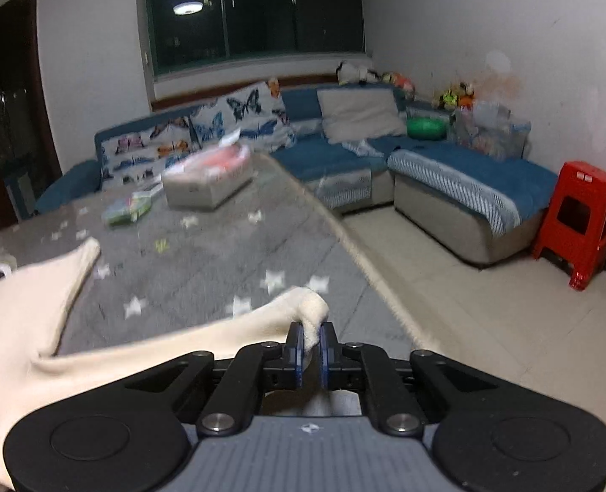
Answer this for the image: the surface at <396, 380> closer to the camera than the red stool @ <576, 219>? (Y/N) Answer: Y
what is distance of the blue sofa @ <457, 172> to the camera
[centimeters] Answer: Around 130.5 centimeters
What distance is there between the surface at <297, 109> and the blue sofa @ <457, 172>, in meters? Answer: Around 1.225 meters
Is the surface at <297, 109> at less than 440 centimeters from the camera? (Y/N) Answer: Y
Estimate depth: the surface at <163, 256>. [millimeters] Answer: Around 321 millimeters
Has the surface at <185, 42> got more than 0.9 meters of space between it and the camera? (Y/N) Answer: Y
